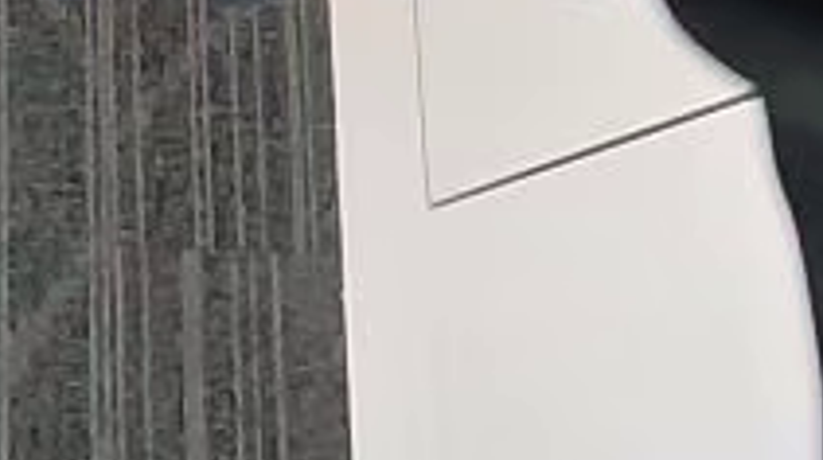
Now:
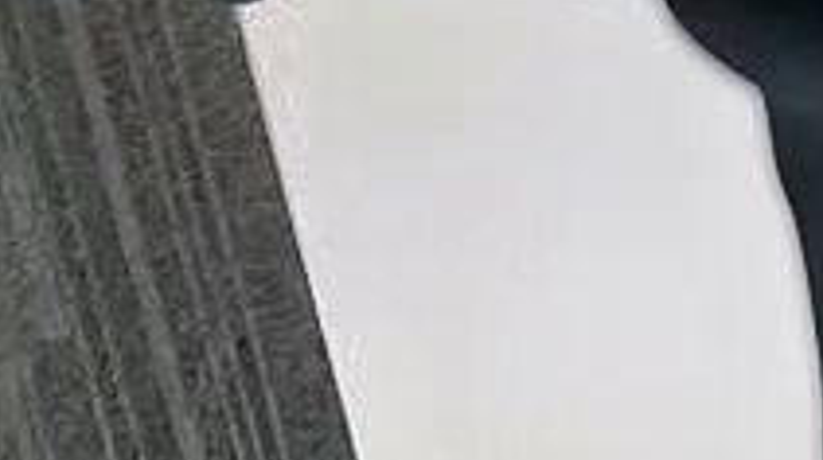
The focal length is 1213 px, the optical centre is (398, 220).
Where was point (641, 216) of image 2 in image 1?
out of view
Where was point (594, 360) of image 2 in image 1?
out of view
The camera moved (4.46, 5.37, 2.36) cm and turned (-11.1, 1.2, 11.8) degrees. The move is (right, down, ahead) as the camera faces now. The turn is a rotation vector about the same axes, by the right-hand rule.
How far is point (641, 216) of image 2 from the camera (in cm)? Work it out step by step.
In image 1: out of view, so can't triangulate
Depth ≈ 45.4 cm
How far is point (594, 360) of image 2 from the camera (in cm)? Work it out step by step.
In image 1: out of view, so can't triangulate
Depth ≈ 49.6 cm
